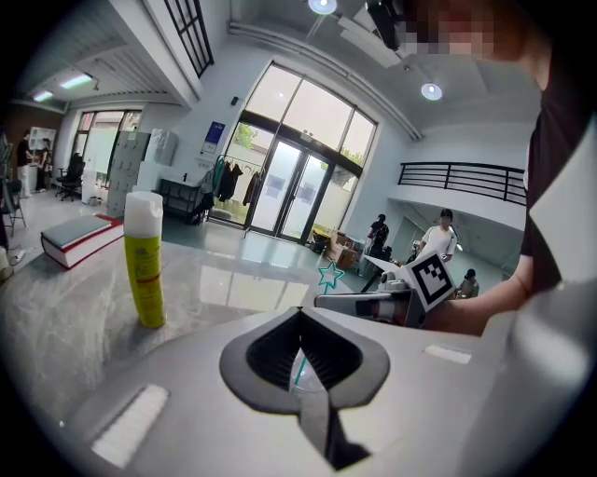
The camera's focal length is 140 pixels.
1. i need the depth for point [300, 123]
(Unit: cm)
about 289.1 centimeters
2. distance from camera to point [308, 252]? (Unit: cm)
about 353.6 centimeters
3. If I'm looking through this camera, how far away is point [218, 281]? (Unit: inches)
about 15.0 inches
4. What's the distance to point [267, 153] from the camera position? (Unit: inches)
about 115.2 inches
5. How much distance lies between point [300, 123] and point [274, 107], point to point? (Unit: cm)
about 74.2 centimeters
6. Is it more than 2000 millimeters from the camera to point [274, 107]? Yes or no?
yes
